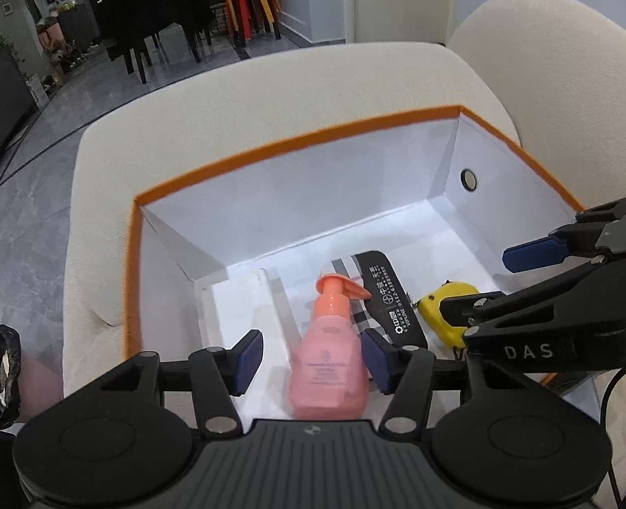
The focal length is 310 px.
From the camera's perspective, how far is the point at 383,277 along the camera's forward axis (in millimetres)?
230

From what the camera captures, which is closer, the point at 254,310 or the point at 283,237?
the point at 254,310

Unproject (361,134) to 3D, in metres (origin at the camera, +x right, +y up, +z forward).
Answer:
(0.037, 0.092, 0.221)

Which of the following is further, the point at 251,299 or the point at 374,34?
the point at 374,34

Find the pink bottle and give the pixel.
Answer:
(329, 370)

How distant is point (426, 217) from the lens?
29.1 centimetres

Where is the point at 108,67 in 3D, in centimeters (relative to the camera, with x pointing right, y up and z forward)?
(-189.7, 176.3, 198.5)

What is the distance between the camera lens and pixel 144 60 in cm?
176.7

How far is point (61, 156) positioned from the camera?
116.8 cm

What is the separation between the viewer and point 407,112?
8.63 inches

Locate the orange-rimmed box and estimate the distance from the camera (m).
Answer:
(270, 151), 0.208 m

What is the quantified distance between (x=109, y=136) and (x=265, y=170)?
0.245 metres

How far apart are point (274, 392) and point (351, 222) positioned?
0.567 ft

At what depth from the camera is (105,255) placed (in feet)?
0.839

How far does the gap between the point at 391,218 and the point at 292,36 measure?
188.8 centimetres

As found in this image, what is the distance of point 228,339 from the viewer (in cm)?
20.4

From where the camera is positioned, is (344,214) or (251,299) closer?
(251,299)

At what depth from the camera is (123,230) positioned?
258 mm

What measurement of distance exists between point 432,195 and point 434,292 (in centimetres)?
12.8
